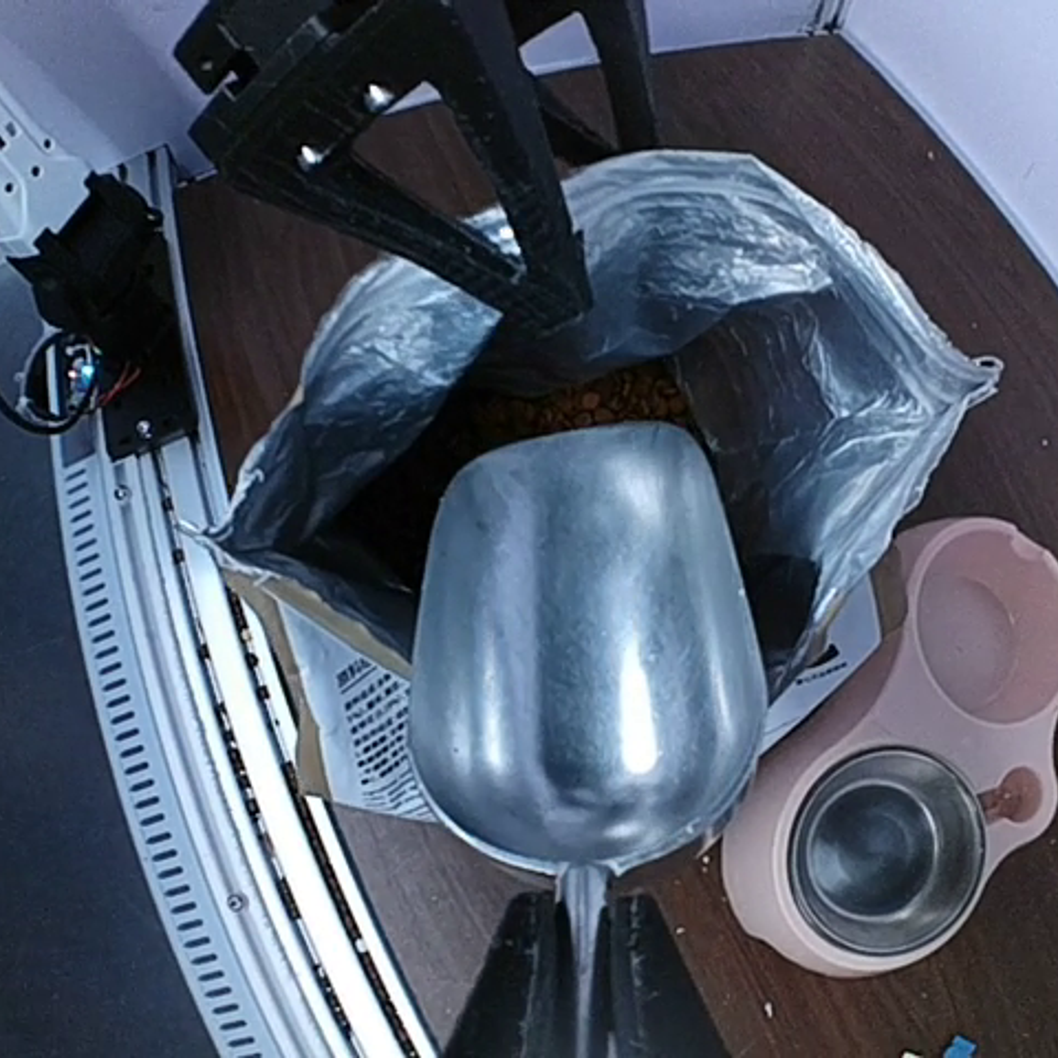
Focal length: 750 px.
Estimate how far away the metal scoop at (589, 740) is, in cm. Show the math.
Real size ≈ 5.8 cm
Edges: (421, 783), (765, 697)
Size in pixels = √((765 − 421)² + (783 − 697)²) = 355 px
Distance from the camera = focal length × real size ÷ size in pixels = 750 × 5.8 ÷ 355 = 12.3 cm
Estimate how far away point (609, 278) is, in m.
0.192
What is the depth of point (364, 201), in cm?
14.0
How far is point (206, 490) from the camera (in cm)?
45.1
